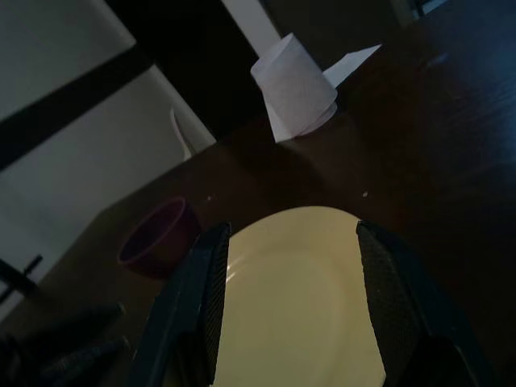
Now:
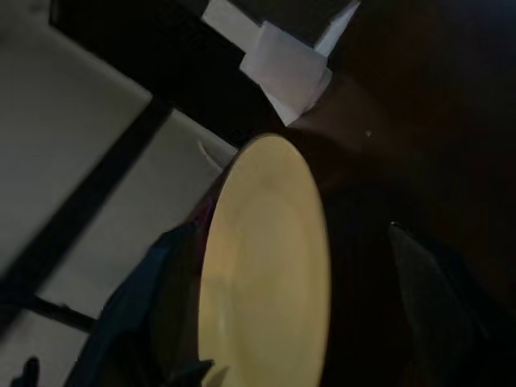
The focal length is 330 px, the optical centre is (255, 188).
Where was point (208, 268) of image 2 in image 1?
hidden
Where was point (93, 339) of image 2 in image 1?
on the gripper
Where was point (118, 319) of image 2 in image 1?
on the gripper
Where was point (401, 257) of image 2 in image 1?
on the gripper
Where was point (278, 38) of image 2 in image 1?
[299, 57]
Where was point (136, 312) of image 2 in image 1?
on the gripper
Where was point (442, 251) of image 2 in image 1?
on the gripper
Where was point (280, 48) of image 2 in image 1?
[298, 68]
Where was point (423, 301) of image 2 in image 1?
on the gripper
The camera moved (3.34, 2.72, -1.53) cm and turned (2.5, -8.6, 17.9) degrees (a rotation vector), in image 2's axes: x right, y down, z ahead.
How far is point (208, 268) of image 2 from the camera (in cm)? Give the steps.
In image 1: hidden, so can't triangulate
Estimated depth ≈ 31.0 cm
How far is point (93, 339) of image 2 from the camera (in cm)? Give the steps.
In image 1: it moves with the camera, so can't triangulate
Estimated depth ≈ 6.8 cm
